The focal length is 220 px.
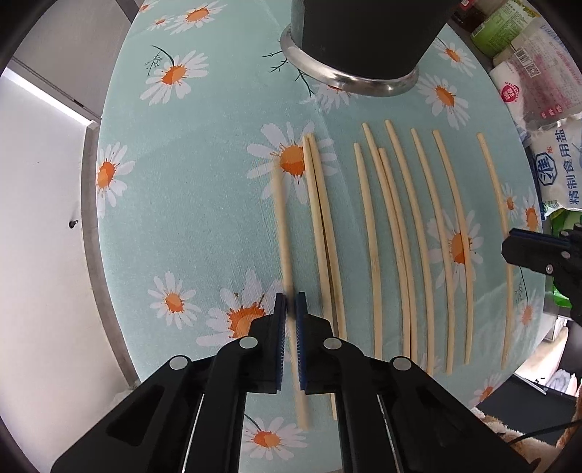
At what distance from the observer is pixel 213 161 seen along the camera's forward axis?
129 mm

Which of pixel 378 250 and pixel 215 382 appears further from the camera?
pixel 378 250

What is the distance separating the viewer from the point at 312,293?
130mm

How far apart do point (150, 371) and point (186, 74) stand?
237mm

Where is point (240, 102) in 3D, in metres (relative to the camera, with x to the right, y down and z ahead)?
(-0.036, -0.096, 0.129)

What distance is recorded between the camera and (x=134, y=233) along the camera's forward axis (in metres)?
0.127

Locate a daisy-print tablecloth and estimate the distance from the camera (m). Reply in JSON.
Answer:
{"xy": [204, 204], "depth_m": 0.129}

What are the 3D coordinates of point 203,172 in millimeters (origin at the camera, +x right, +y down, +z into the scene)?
(-56, -44, 129)

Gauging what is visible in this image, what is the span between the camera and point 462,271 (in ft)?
0.437

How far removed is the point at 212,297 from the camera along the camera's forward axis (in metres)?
0.129

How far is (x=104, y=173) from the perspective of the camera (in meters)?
0.126

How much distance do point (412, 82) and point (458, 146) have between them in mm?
65

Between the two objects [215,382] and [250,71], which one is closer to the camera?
[215,382]

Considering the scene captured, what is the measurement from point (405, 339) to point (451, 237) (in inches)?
3.12

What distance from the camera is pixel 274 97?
130 mm

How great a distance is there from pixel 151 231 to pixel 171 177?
0.038m

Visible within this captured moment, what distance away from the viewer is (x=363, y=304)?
0.429 ft

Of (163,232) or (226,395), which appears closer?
(226,395)
